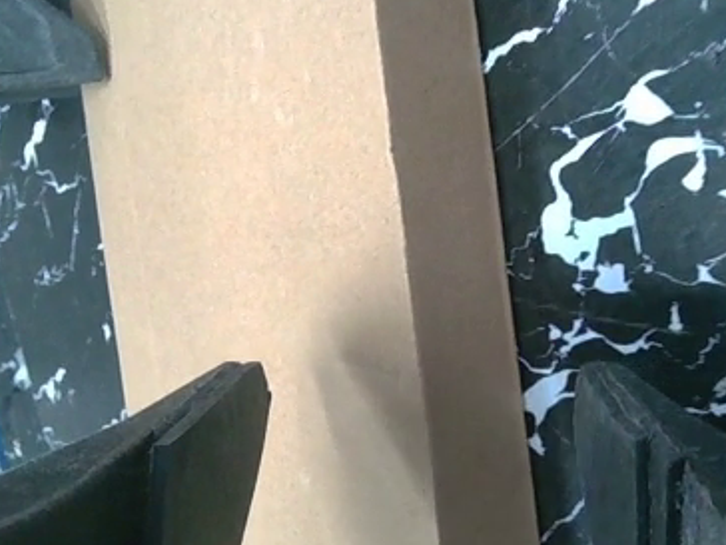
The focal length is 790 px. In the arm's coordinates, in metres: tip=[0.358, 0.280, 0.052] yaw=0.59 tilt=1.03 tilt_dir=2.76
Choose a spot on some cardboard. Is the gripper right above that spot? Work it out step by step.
Cardboard: at (290, 146)
Going straight down, the gripper lands at: (443, 371)
Gap right in the picture ≈ -0.037 m
Gap up in the picture ≈ 0.044 m
Picture right, in the arm's axes = (cos(yaw), sin(yaw)) = (cos(0.59), sin(0.59)) = (0.831, 0.556)
Picture up, in the arm's axes = (-sin(yaw), cos(yaw)) = (-0.556, 0.831)
Move = gap right · picture right + gap up · picture up = -0.037 · (0.831, 0.556) + 0.044 · (-0.556, 0.831) = (-0.055, 0.016) m
Target = tip + move = (0.358, 0.280) + (-0.055, 0.016) = (0.303, 0.296) m
Distance to move = √((-0.055)² + 0.016²) = 0.057 m
Lined up (within 0.02 m)? 0.057 ≥ 0.02, so no
